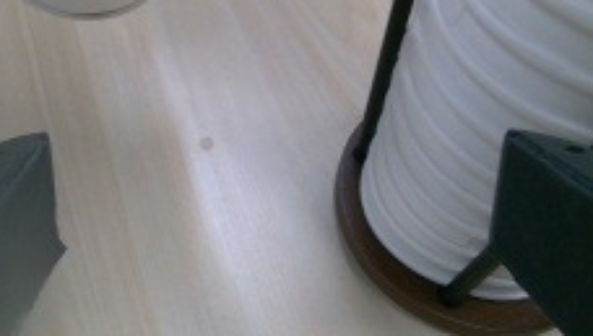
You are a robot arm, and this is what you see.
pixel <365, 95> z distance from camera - 0.274 m
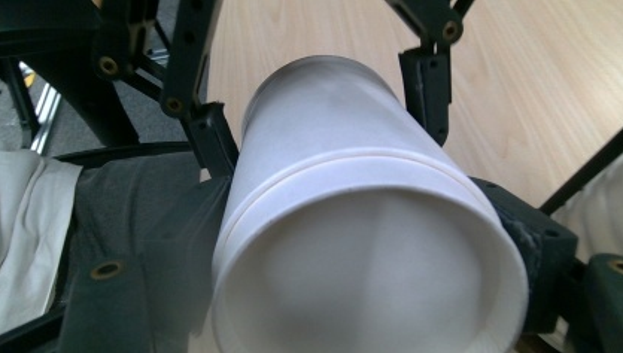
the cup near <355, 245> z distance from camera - 0.067 m
